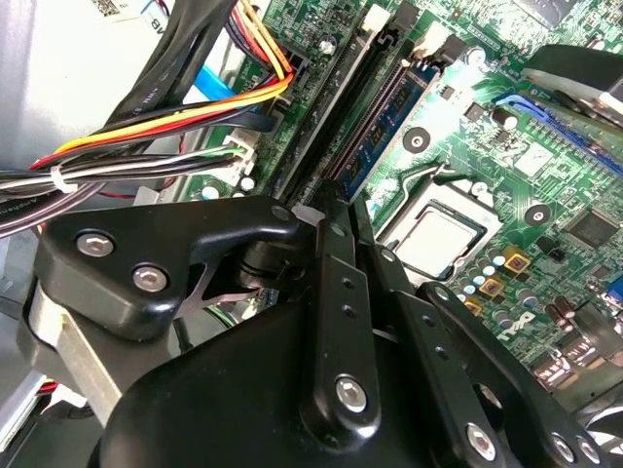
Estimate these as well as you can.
* **camera depth of the point at x=377, y=208:** 19 cm.
* **shallower of the point at x=291, y=46 and the point at x=247, y=377:** The point at x=247, y=377.
* **closer: the point at x=74, y=76 or the point at x=155, y=58:** The point at x=155, y=58.
* **the point at x=566, y=379 depth:** 24 cm.
* **viewer distance to the point at x=329, y=203:** 15 cm.
* **3D distance between the point at x=74, y=76 and the point at x=155, y=58:** 10 cm.
